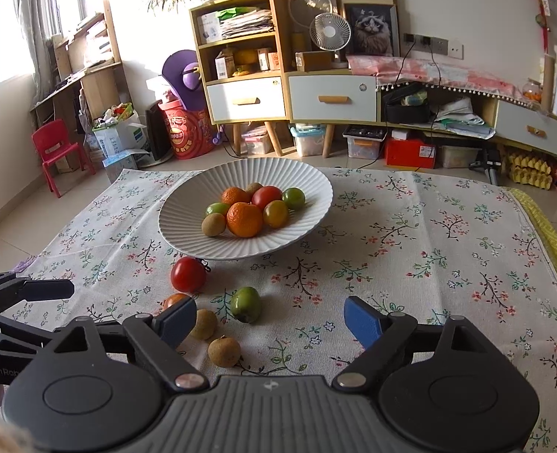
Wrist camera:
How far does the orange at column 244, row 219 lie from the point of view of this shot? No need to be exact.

29 cm

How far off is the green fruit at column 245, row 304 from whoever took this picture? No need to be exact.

22 cm

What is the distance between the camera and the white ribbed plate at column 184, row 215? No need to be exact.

32 cm

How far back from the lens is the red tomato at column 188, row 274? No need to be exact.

25 cm

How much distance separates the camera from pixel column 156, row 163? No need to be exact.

141 cm

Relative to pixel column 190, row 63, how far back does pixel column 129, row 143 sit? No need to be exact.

29 cm

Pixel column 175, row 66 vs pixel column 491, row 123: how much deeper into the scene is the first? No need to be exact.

29 cm

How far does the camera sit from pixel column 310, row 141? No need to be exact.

121 cm

